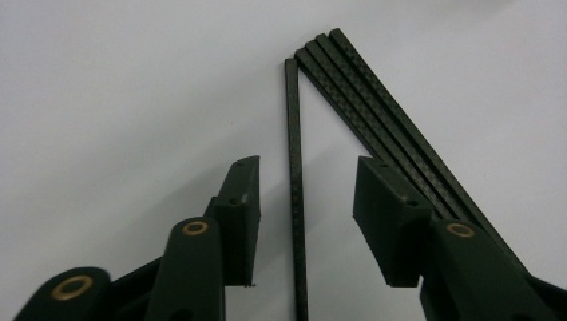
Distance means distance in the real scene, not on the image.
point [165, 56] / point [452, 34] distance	15 centimetres.
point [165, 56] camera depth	14 centimetres.
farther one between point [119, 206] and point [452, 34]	Point [452, 34].
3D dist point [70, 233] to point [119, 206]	2 centimetres.
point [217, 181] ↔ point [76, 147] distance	6 centimetres.
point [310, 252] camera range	13 centimetres.
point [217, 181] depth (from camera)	13 centimetres.
